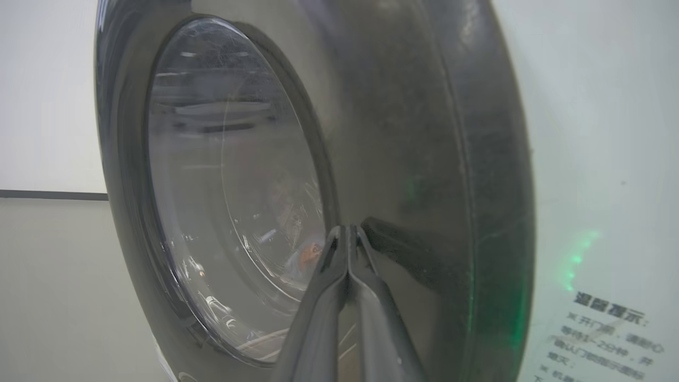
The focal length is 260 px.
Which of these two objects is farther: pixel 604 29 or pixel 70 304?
pixel 70 304

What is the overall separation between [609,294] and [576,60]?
0.066m

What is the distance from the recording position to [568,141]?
0.070 meters

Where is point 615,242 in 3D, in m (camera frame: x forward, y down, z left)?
(0.067, 0.014, -0.075)

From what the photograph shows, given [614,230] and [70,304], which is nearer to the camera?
[614,230]

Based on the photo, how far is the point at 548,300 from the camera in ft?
0.258

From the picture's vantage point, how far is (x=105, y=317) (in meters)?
0.639

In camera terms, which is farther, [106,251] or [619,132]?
[106,251]

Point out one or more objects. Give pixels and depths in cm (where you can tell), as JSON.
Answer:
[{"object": "black door", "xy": [414, 133]}, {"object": "printed notice", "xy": [599, 339], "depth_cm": 7.3}]

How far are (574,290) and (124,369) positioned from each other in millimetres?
767

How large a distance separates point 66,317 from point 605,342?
0.984 meters

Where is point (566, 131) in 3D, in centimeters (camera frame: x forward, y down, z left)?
(7.0, -1.6, -6.3)

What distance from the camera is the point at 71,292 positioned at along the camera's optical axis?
69.9cm

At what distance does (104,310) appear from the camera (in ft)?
2.153

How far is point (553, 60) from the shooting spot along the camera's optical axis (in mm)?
69

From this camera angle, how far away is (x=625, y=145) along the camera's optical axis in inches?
2.49

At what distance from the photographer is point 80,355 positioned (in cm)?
53.1
